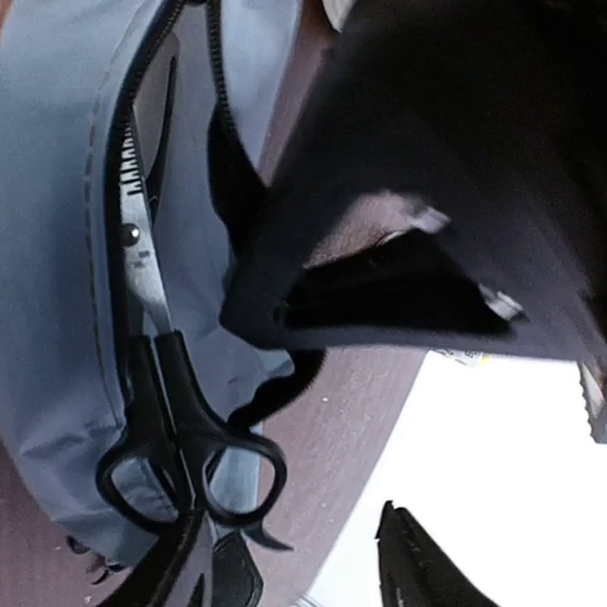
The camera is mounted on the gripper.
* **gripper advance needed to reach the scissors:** 1.7 cm
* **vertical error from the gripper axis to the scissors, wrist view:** 1.6 cm up
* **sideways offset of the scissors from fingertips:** 3.0 cm left
